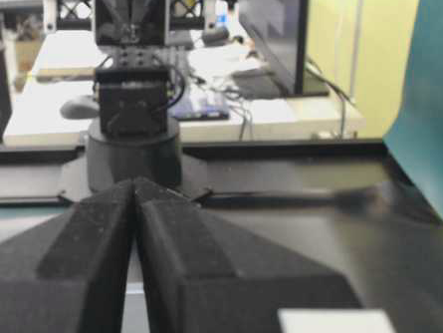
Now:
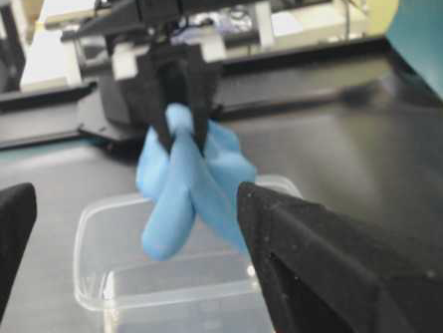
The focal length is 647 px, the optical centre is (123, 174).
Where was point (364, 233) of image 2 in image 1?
on the gripper
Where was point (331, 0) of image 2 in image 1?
[327, 94]
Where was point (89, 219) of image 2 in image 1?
hidden
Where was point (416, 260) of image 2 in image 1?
on the gripper
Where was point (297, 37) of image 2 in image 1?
[291, 126]
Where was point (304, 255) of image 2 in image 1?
on the gripper
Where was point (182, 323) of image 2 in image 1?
out of view
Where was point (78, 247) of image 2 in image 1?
out of view
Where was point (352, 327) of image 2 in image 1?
on the gripper
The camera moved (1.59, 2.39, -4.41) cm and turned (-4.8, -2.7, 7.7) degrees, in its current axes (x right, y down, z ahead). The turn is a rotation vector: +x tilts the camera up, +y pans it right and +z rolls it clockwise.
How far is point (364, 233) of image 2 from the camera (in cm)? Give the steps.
Match in image 1: it moves with the camera, so can't triangulate
Depth by eye ≈ 10.5 cm
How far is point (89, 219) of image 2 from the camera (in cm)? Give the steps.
Match in image 1: hidden, so can't triangulate
Depth by eye ≈ 53.4 cm
